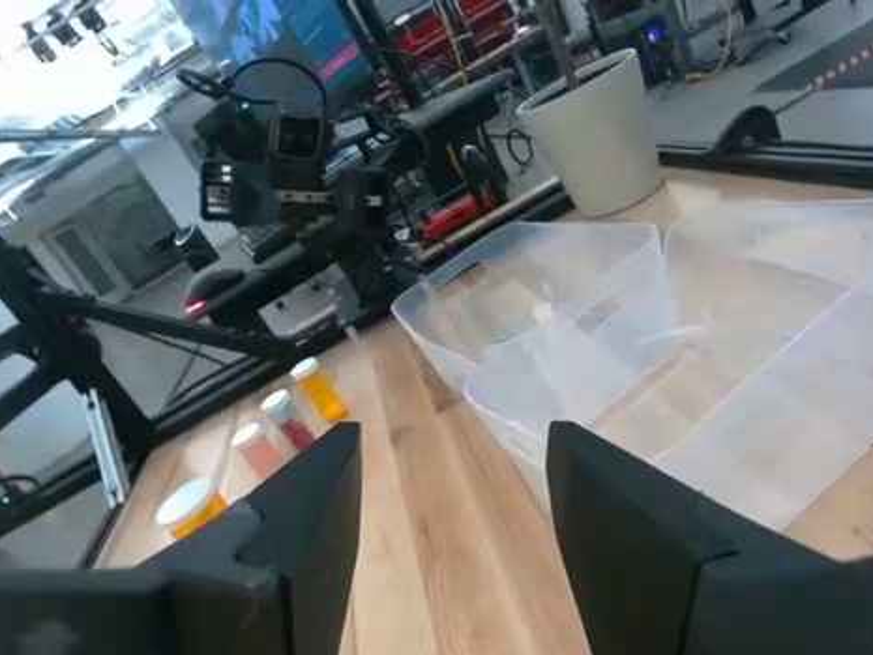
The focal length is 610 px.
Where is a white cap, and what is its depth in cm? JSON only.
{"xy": [188, 498], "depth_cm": 43.7}
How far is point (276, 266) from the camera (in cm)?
111.0
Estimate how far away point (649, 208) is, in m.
0.62
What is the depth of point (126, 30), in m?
4.28
